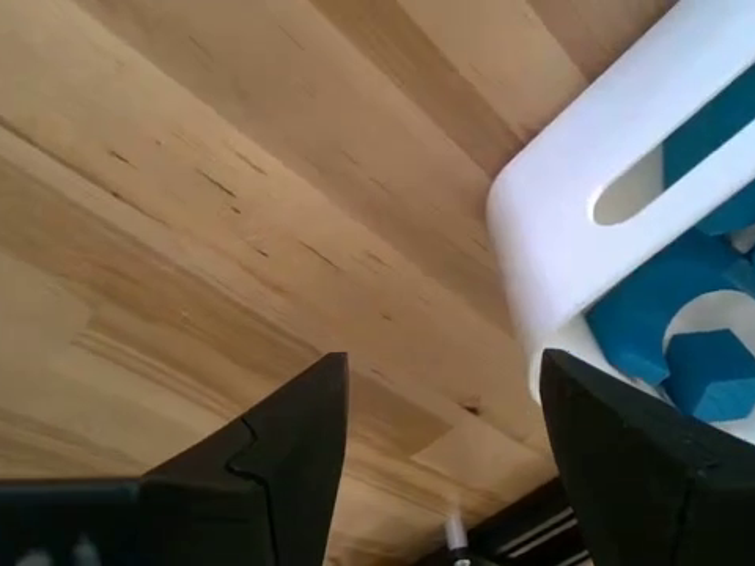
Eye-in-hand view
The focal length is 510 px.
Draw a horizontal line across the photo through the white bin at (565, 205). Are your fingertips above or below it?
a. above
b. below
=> b
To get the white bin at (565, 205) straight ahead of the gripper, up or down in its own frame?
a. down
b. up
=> b
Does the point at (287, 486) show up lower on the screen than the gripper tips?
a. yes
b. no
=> a
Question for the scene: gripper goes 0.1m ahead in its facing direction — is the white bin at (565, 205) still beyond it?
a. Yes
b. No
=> b
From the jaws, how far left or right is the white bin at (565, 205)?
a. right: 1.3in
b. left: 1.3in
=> a
